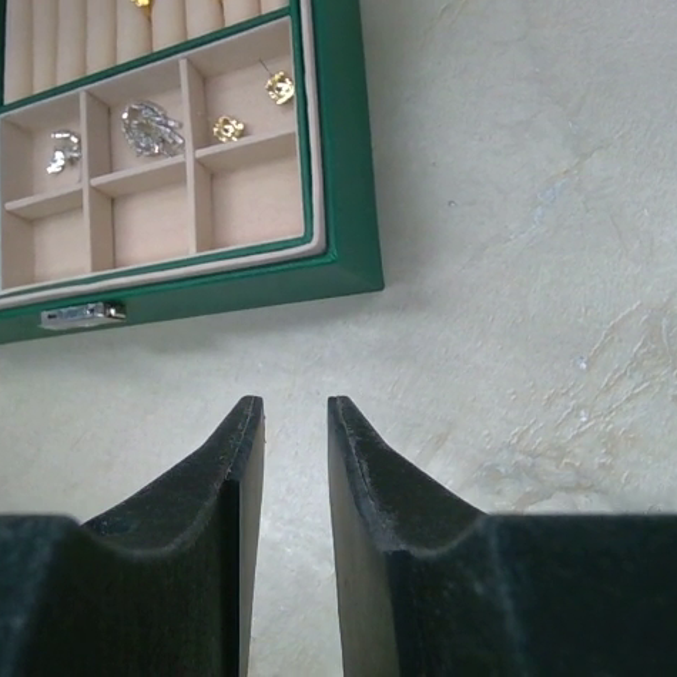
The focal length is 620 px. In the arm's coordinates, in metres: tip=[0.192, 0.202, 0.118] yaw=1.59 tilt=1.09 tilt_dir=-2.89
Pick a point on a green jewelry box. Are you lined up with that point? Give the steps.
Green jewelry box: at (127, 241)
Spot straight below the gripper: (406, 419)
Error right in the image ≈ -0.105 m
Error up in the image ≈ 0.074 m
Image right, in the arm's axes = (cos(yaw), sin(yaw)) = (cos(1.59), sin(1.59)) = (-0.019, 1.000)
Image up, in the arm's axes = (-sin(yaw), cos(yaw)) = (-1.000, -0.019)
Move = error right · image right + error up · image up = -0.105 · (-0.019, 1.000) + 0.074 · (-1.000, -0.019) = (-0.072, -0.106) m
New position = tip + move = (0.192, 0.202) + (-0.072, -0.106) = (0.120, 0.096) m
Length of the move = √((-0.072)² + (-0.106)²) = 0.128 m
Lined up (within 0.02 m)? 0.128 ≥ 0.02, so no
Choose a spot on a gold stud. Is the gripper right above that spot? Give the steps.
Gold stud: at (228, 127)
Spot straight below the gripper: (406, 419)
Error right in the image ≈ -0.056 m
Error up in the image ≈ 0.113 m
Image right, in the arm's axes = (cos(yaw), sin(yaw)) = (cos(1.59), sin(1.59)) = (-0.019, 1.000)
Image up, in the arm's axes = (-sin(yaw), cos(yaw)) = (-1.000, -0.019)
Move = error right · image right + error up · image up = -0.056 · (-0.019, 1.000) + 0.113 · (-1.000, -0.019) = (-0.112, -0.058) m
New position = tip + move = (0.192, 0.202) + (-0.112, -0.058) = (0.080, 0.144) m
Length of the move = √((-0.112)² + (-0.058)²) = 0.126 m
Lined up (within 0.02 m)? 0.126 ≥ 0.02, so no
